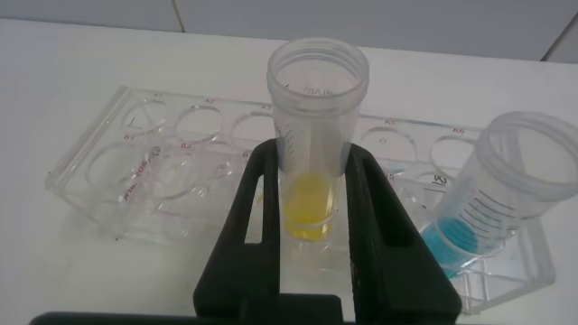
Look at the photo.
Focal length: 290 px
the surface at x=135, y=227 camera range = 8.8 in
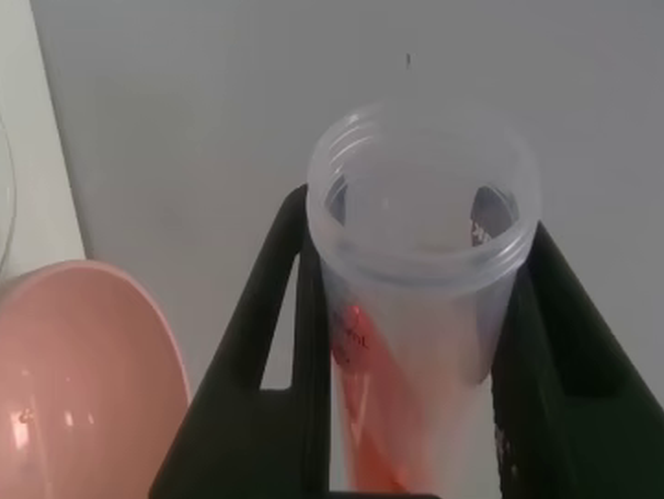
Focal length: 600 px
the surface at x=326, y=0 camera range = 11.5 in
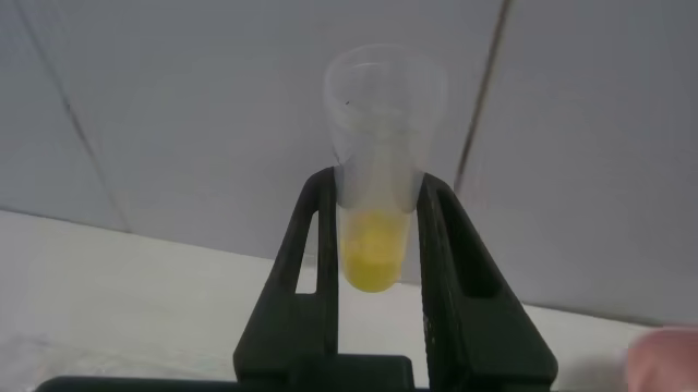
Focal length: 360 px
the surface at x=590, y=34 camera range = 9.2 in
